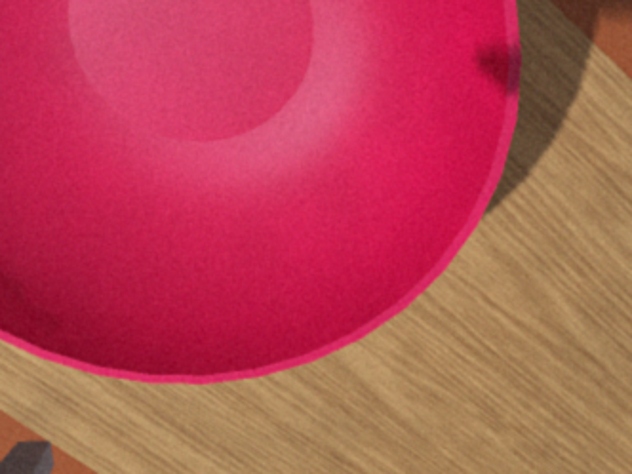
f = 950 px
Depth of the surface at column 261, row 436 from the viewer (millimeters)? Format: JSON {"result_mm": 357}
If I'm looking through this camera, how far away is the bowl near column 151, row 33 (millimeters)? Format: JSON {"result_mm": 282}
Estimate depth: the surface at column 509, row 400. (Unit: millimeters) Format: JSON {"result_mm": 345}
What's the as-the-crow-flies distance from the surface at column 509, row 400 to the bowl near column 151, row 33 (millimeters)? Format: JSON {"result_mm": 180}
Need depth of the surface at column 69, row 326 from the camera. (Unit: millimeters) Format: JSON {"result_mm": 283}
Tell me the distance from the viewpoint to the surface at column 238, row 158. (Unit: millimeters) Format: JSON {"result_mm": 299}
How much distance separates the camera from the surface at column 410, row 185 (millimeters)? Format: JSON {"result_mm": 274}
